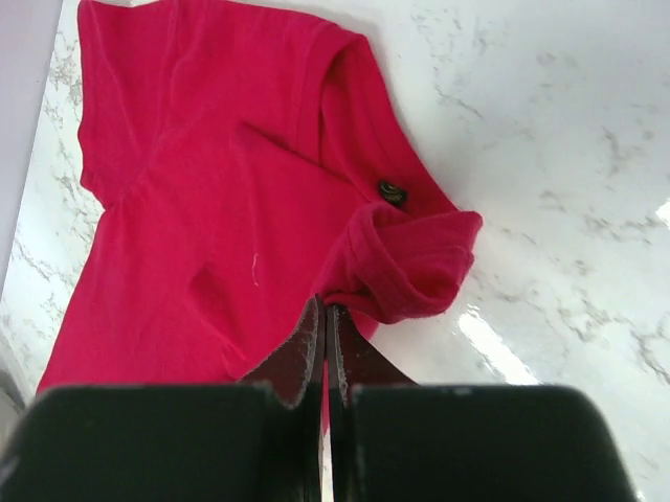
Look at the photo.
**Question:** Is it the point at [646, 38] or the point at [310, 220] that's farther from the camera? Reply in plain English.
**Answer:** It's the point at [310, 220].

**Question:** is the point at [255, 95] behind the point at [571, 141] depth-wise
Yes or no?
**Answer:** yes

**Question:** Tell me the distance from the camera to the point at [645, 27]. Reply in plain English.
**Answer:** Depth: 6.0 inches.

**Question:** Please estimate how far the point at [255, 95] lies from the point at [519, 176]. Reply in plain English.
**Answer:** Somewhere around 6.3 inches.

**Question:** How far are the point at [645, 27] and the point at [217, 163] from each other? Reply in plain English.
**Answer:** Approximately 9.3 inches.

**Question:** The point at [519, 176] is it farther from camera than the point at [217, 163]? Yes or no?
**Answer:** no

